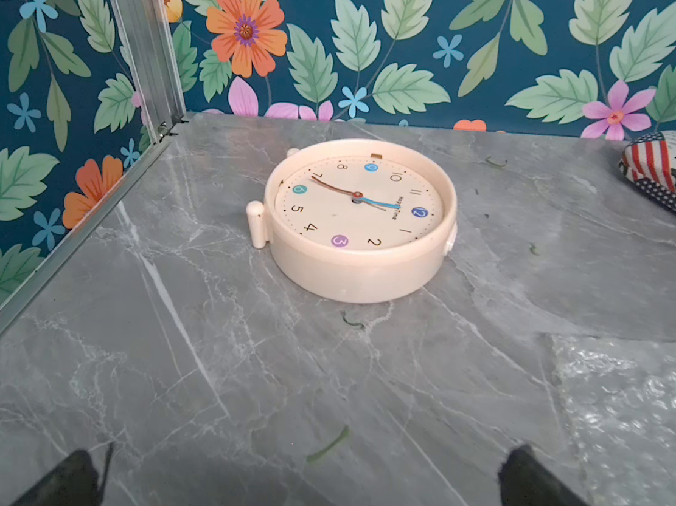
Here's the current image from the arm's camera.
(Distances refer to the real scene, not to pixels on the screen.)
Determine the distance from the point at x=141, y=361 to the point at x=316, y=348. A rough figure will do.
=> approx. 10 centimeters
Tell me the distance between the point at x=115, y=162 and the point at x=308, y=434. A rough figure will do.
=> approx. 37 centimeters
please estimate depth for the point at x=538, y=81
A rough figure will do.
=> approx. 41 centimeters
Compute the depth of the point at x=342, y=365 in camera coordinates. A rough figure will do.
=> approx. 22 centimeters
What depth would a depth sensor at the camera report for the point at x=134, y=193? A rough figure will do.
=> approx. 33 centimeters
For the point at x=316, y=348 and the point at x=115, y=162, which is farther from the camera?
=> the point at x=115, y=162
